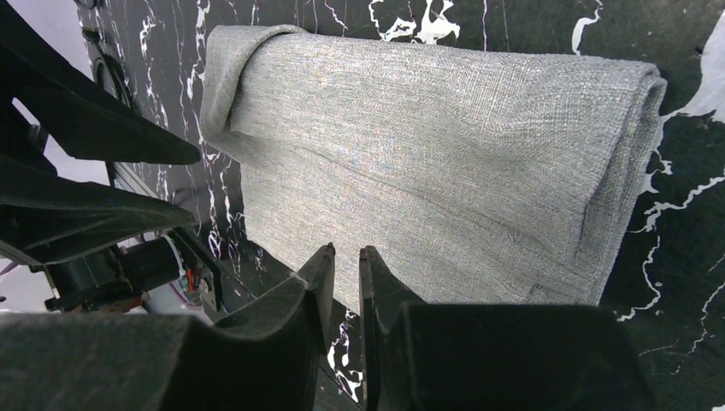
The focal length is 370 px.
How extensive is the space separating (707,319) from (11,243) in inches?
11.24

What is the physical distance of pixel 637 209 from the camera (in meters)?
0.126

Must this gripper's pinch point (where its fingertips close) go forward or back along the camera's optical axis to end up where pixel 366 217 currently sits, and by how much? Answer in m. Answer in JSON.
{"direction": "forward", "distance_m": 0.060}

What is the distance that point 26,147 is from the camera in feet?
0.598

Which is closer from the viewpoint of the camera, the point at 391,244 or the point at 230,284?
the point at 391,244

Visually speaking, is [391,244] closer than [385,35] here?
No

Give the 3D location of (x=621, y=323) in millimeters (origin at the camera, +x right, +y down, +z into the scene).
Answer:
(99, 43, 140)

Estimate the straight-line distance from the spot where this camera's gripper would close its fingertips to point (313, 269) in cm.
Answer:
3.6

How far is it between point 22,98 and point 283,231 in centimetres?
15.7

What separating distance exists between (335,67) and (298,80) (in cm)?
3.1

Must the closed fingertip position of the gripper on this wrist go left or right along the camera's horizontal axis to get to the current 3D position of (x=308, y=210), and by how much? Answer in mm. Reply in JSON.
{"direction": "left", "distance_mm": 29}

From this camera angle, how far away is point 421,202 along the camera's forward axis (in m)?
0.179

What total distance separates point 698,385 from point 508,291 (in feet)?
0.223

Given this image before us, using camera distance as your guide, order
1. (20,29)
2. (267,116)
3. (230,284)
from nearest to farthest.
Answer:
(20,29), (267,116), (230,284)

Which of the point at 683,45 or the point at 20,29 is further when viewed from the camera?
the point at 20,29

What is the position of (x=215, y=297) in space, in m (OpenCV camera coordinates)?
(-0.182, 0.109, 0.456)

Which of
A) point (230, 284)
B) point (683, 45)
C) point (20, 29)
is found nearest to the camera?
point (683, 45)

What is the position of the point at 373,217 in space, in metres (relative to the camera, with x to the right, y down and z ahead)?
(0.006, 0.005, 0.205)

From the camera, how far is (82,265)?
40.3 centimetres

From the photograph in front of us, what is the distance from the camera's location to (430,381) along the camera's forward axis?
30mm

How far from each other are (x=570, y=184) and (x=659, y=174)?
0.032 metres

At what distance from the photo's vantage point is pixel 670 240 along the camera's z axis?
0.122 metres

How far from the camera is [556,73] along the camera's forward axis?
114mm

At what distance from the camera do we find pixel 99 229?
0.206 meters

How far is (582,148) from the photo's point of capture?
108 mm

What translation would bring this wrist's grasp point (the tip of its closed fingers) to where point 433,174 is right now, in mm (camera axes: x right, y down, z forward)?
(40, -34, 21)

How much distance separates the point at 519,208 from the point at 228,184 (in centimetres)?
27.6
